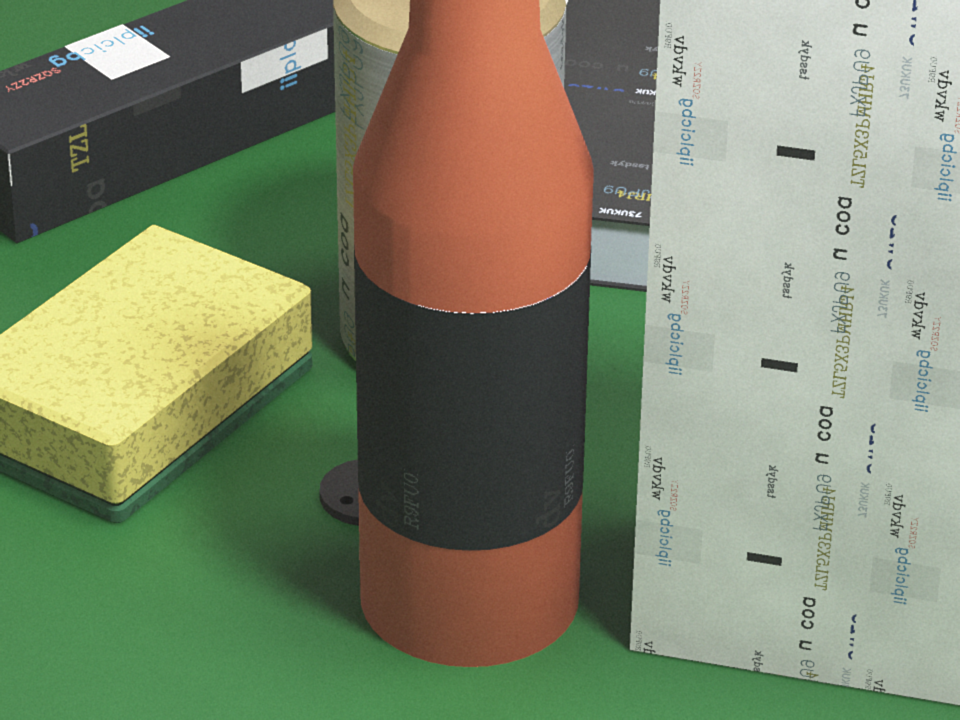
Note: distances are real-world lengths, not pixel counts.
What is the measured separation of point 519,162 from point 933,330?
0.108 m

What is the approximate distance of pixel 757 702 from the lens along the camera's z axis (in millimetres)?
843

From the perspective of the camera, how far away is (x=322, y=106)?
107.7 centimetres

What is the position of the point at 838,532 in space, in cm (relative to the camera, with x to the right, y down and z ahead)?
(9.2, 4.4, 81.9)

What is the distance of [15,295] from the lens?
39.10 inches

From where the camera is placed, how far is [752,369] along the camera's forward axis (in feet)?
2.612

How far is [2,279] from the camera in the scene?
100.0 cm

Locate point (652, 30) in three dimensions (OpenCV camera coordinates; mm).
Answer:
(58, -111, 1079)

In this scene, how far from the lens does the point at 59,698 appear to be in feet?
2.762

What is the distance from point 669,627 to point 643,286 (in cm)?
17.5

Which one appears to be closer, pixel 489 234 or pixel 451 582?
pixel 489 234

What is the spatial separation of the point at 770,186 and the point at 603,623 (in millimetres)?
158

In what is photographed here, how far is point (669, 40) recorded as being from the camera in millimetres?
748

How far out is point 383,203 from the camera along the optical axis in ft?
2.559

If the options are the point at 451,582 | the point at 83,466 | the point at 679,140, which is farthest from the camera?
the point at 83,466

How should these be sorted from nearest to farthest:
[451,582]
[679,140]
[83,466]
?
[679,140] < [451,582] < [83,466]

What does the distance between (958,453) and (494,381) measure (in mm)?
117

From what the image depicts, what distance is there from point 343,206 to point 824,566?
7.67 inches

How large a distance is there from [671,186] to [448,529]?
0.115 m

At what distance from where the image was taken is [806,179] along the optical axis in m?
0.761

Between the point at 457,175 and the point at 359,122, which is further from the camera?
the point at 359,122

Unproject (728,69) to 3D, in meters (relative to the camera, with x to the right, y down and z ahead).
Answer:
(0.058, -0.068, 0.749)
